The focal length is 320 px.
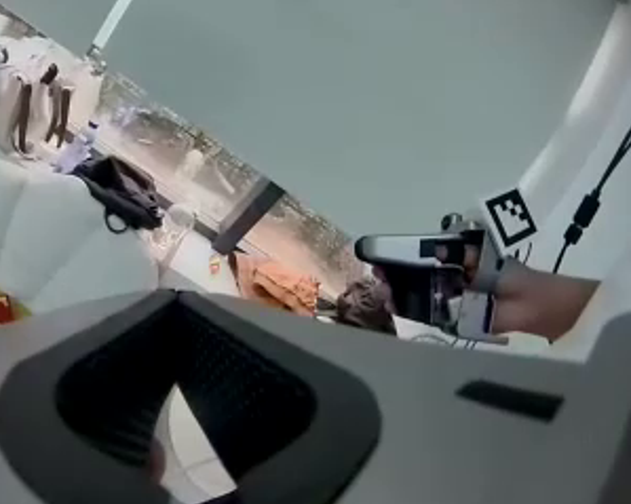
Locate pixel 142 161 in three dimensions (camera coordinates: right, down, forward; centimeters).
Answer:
(-74.1, -37.1, 120.0)

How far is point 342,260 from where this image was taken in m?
1.84

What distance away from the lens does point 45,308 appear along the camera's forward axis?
652 millimetres

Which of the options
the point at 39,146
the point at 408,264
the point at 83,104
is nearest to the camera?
the point at 408,264

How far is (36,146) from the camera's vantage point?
2.194 ft

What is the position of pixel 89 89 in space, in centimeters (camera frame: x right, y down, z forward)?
(-88.8, -62.8, 92.4)

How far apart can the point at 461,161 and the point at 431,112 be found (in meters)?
0.26

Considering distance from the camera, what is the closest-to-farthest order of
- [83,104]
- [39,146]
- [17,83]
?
[17,83] < [39,146] < [83,104]

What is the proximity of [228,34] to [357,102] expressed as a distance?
487 mm

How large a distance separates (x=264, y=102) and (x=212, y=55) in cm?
23.0

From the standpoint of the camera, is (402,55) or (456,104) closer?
(402,55)

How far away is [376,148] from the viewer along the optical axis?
114.7 centimetres

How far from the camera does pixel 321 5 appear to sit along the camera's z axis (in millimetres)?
808

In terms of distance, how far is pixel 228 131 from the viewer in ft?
3.13

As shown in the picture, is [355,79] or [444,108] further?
[444,108]

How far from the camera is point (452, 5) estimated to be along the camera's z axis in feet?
3.06

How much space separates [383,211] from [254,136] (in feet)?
1.97

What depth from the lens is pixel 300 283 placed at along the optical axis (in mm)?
1358

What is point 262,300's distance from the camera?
1220 millimetres

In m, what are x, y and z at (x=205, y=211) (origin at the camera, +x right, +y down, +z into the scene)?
(-0.455, -0.156, 1.301)

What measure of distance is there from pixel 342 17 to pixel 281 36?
0.21m

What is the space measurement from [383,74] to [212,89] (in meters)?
0.58

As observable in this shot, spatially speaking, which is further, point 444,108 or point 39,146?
point 444,108
